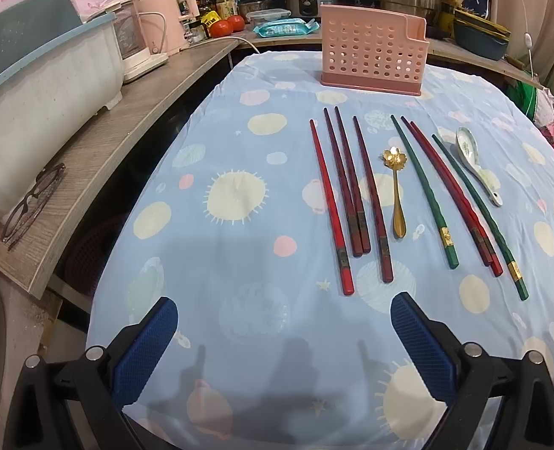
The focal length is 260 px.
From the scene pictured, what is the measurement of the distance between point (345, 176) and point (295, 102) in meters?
0.176

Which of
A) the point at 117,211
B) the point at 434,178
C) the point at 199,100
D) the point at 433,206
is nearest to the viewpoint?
the point at 433,206

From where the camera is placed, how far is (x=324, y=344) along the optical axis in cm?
16.6

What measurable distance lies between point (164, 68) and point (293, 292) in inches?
23.15

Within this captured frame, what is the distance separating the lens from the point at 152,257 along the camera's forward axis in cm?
22.5

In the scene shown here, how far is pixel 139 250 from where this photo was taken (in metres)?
0.232

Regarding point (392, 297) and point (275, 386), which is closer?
point (275, 386)

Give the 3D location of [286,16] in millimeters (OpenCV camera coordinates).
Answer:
(28, -732, 706)

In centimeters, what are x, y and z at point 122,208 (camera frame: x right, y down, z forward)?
(-39.1, -4.0, 57.8)

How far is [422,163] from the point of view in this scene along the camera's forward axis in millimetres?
265

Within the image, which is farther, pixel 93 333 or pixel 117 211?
pixel 117 211

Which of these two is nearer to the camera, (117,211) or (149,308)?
(149,308)

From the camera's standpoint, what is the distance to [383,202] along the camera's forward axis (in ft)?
0.777

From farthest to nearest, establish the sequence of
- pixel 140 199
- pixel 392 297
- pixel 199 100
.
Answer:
pixel 199 100
pixel 140 199
pixel 392 297

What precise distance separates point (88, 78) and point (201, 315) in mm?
401

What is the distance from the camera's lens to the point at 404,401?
131 millimetres

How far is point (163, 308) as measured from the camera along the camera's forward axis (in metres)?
0.100

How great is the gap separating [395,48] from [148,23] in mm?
629

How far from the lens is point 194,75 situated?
0.420 metres

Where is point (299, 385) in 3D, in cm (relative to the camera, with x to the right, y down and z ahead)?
(1.5, 10.7, 15.0)

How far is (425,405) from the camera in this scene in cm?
12.5

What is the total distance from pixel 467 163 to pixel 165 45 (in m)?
0.764

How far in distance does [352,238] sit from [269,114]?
230mm
